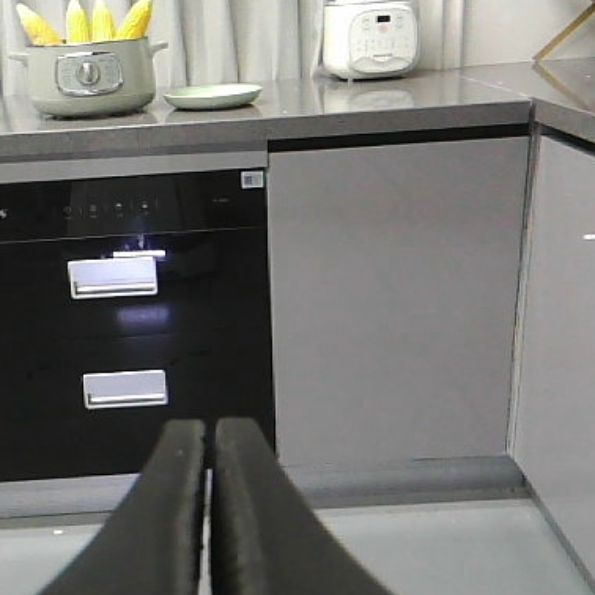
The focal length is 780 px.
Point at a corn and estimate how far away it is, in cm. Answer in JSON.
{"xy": [134, 27], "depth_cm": 148.7}
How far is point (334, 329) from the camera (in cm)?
151.0
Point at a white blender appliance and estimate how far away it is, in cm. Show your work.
Location: (372, 14)
Edge pixels: (326, 4), (416, 4)
Apparent span = 416 - 326 = 90 px
Actual span ~ 19.6 cm
Distance from the camera = focal length * actual span / apparent span = 780 * 19.6 / 90 = 169.9 cm
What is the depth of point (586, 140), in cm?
118.1
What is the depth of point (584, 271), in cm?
120.7
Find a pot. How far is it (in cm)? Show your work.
Location: (88, 77)
Edge pixels: (87, 43), (92, 114)
Apparent span = sqrt((92 - 87)**2 + (114 - 43)**2) = 71 px
Actual span ~ 12.5 cm
Distance from the camera = focal length * actual span / apparent span = 780 * 12.5 / 71 = 137.3 cm
